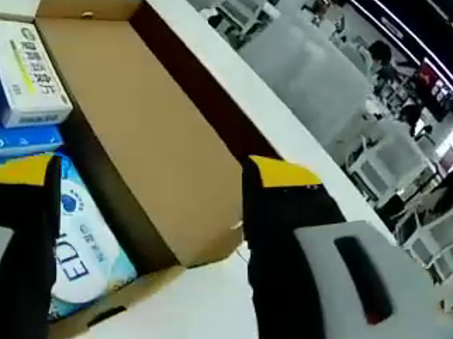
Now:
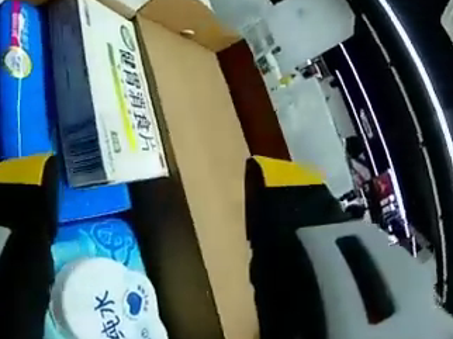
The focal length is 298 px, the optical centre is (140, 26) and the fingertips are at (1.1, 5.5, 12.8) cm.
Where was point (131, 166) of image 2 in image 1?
[31, 101]
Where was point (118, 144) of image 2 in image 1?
[19, 90]
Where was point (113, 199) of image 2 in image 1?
[42, 135]
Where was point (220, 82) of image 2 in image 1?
[135, 41]
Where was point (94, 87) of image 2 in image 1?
[0, 67]
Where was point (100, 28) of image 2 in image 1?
[3, 35]
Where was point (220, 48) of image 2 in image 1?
[128, 16]
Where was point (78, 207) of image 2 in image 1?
[13, 141]
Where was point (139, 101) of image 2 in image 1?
[39, 67]
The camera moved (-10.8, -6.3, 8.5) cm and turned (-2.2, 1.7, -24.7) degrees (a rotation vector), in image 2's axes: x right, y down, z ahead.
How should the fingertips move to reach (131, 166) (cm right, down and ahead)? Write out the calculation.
In image 1: (31, 101)
Lens distortion: significant, but it mostly cancels in the depth
Corrected for the turn = (31, 101) rotated by (2.2, -1.7, 24.7) degrees = (3, 36)
Parallax in y = 36 - 166 = -130 px
Pixels from centre = 36 - 26 = 10 px
Depth = (focal length * move down - pixels from centre * move ahead) / parallax = (298 * (-6.3) - 10 * 8.5) / (-130) = (-1877.4 - 85) / (-130) = -1962.4 / (-130) = 15.1 cm
Right of the camera ≈ -0.5 cm
Down from the camera ≈ 7.7 cm
From the fingertips = (right, down, depth) - fingertips = (-0.5, 7.7, 15.1) - (1.1, 5.5, 12.8) = (-1.6, 2.2, 2.3) cm
Is that point where the fingertips would close? no
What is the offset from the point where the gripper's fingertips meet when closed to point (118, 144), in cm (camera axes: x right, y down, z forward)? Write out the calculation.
In image 1: (19, 90)
Lens distortion: too large to triangulate
Depth ≈ 14.5 cm
Right of the camera ≈ -1.1 cm
Down from the camera ≈ 6.1 cm
From the fingertips = (right, down, depth) - fingertips = (-1.1, 6.1, 14.5) - (1.1, 5.5, 12.8) = (-2.2, 0.6, 1.7) cm
Is that point where the fingertips would close? no
